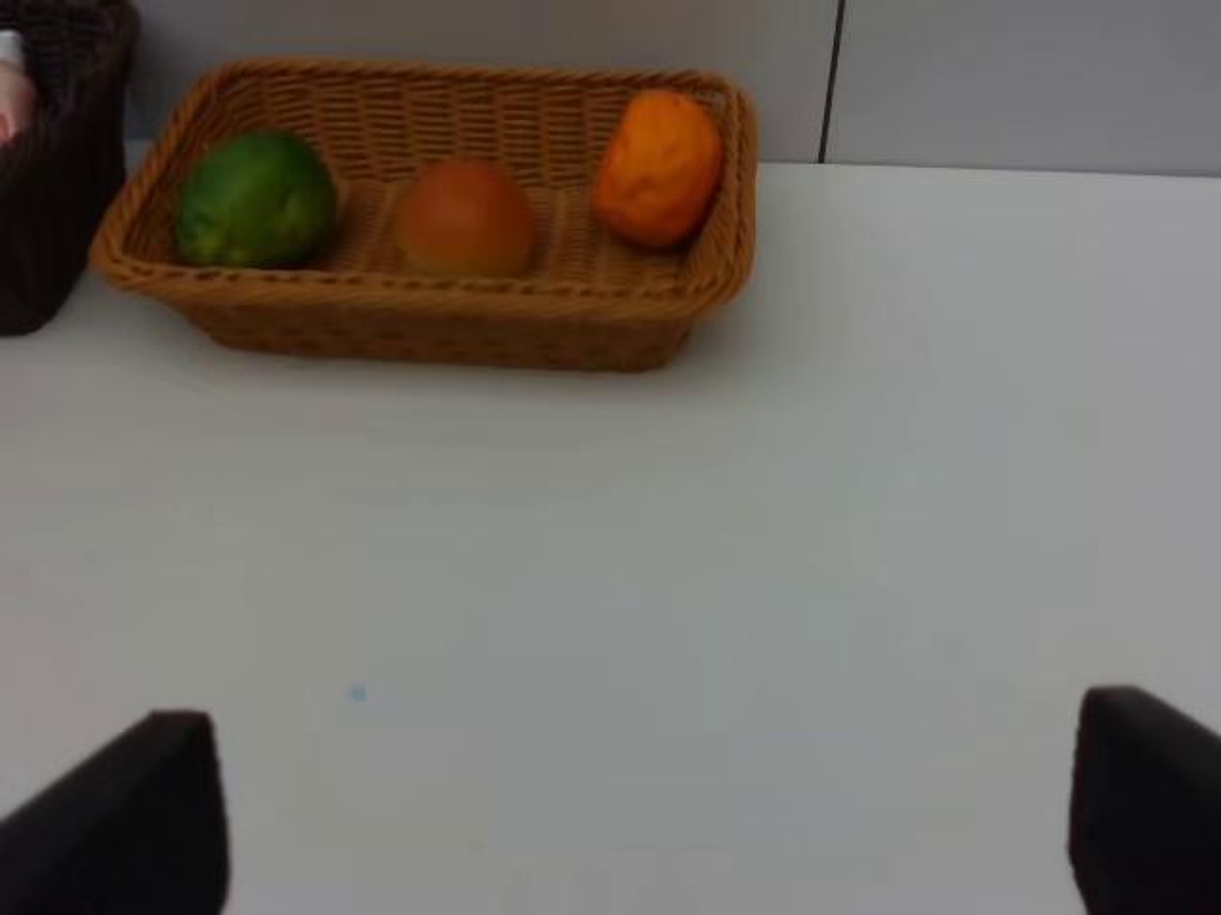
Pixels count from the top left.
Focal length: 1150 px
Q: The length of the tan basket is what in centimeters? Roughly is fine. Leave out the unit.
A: 30
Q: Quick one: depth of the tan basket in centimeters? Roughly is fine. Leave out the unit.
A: 53
